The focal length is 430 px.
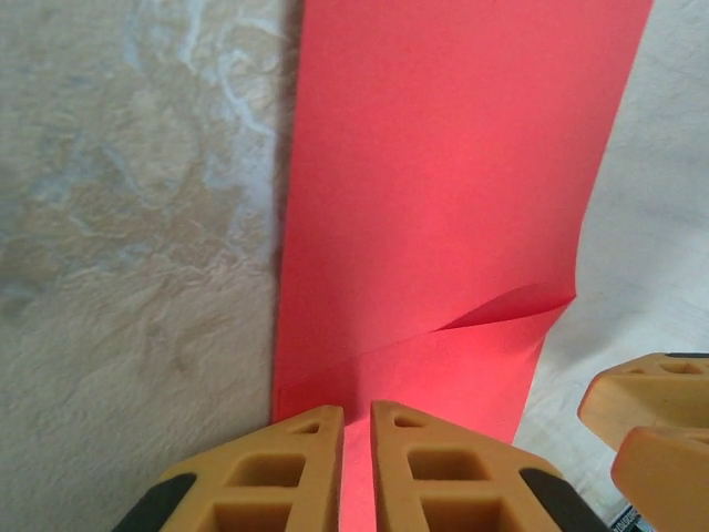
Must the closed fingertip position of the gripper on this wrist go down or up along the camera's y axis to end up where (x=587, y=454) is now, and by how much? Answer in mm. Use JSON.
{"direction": "down", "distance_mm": 68}

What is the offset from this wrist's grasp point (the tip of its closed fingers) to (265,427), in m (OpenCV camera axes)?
(-0.017, -0.003, -0.012)

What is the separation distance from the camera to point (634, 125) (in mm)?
123

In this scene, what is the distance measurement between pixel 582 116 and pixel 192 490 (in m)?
0.114

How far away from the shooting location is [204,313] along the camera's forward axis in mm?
66

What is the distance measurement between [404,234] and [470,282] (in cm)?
2.8

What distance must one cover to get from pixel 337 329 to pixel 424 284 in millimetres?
23

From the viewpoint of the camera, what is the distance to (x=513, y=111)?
9.0 centimetres

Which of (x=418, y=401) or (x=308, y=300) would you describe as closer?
(x=308, y=300)

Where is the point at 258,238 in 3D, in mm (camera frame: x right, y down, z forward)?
(-14, -4, 66)

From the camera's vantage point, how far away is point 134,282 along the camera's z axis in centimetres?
5.8

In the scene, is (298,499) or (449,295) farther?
(449,295)

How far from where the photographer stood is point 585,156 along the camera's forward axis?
114 mm

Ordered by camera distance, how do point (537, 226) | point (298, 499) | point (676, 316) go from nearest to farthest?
point (298, 499) < point (537, 226) < point (676, 316)

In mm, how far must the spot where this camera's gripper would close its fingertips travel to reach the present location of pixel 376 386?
9

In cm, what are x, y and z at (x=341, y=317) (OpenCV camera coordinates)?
(-0.2, 1.0, 8.3)

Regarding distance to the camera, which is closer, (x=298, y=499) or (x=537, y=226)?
(x=298, y=499)

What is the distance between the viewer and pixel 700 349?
0.982 feet

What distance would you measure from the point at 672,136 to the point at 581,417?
3.81 inches

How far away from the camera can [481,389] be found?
0.127 m

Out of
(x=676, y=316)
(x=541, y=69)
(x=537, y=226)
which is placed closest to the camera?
(x=541, y=69)

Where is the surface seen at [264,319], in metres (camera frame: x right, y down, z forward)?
(-0.014, 0.009, 0.072)

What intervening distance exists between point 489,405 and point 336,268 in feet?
0.277

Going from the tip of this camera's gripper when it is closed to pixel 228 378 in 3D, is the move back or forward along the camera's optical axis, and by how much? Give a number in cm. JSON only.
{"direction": "back", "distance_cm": 2.1}

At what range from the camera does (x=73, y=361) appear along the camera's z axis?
5.7 centimetres

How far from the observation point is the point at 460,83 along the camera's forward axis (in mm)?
79

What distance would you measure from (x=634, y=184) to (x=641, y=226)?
25 mm
